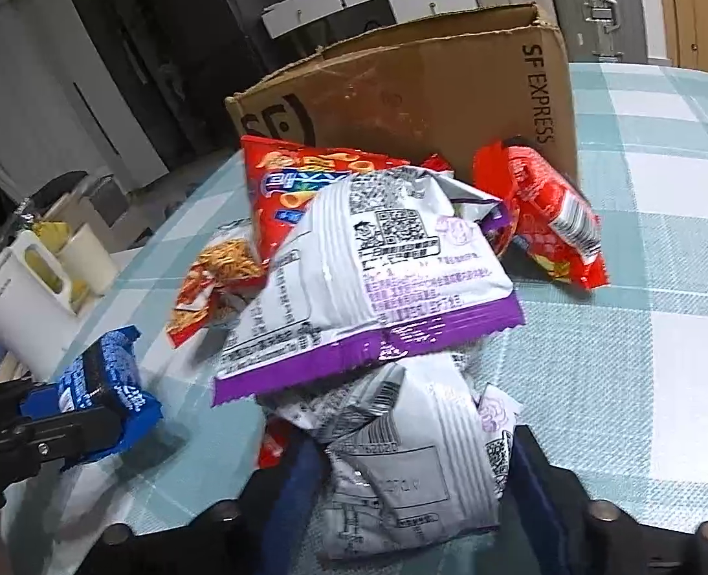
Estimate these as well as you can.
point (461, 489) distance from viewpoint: 9.0 centimetres
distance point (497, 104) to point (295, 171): 10.8 centimetres
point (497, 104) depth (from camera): 18.4 centimetres
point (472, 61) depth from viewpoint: 17.2 centimetres
